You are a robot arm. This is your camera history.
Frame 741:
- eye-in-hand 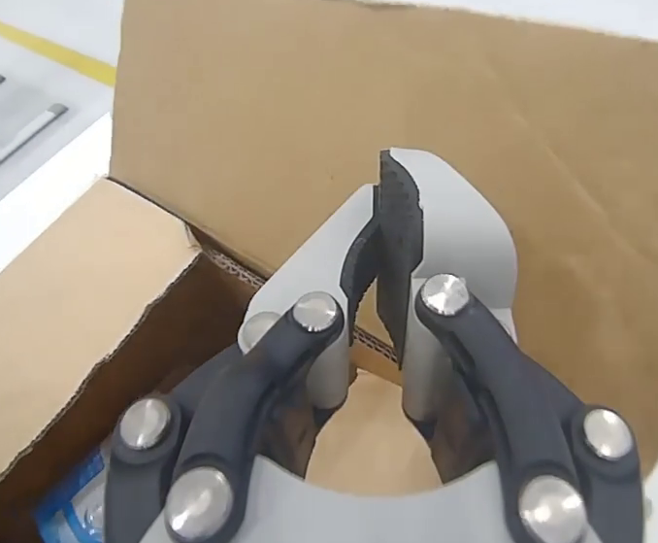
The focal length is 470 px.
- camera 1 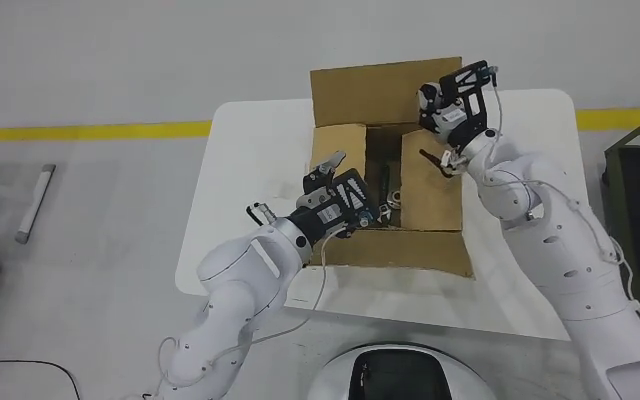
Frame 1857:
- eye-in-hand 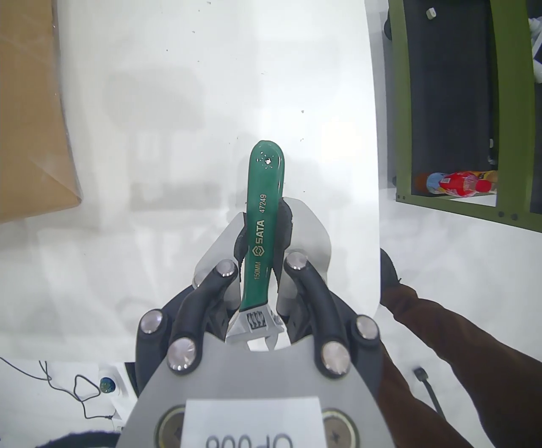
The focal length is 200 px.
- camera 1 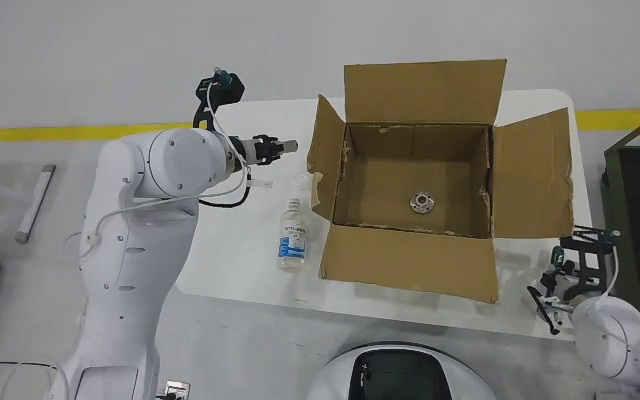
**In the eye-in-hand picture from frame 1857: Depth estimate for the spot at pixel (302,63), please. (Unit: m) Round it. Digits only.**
0.14

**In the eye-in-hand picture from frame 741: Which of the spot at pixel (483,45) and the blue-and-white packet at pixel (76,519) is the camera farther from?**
blue-and-white packet at pixel (76,519)

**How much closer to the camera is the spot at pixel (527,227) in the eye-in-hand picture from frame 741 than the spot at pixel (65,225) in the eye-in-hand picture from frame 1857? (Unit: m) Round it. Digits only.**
0.05

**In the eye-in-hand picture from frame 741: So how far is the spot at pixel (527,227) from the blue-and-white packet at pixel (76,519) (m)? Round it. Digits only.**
0.30

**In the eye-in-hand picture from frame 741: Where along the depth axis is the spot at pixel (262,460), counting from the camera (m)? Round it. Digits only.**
0.07

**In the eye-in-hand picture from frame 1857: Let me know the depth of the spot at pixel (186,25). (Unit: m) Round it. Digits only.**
0.14

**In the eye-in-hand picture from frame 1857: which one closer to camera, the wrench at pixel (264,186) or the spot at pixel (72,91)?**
wrench at pixel (264,186)

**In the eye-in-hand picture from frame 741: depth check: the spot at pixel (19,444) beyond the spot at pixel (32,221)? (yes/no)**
no

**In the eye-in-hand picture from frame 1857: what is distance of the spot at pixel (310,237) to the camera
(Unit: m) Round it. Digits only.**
0.09

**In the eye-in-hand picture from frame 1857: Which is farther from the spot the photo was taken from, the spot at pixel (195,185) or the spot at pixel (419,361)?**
spot at pixel (419,361)

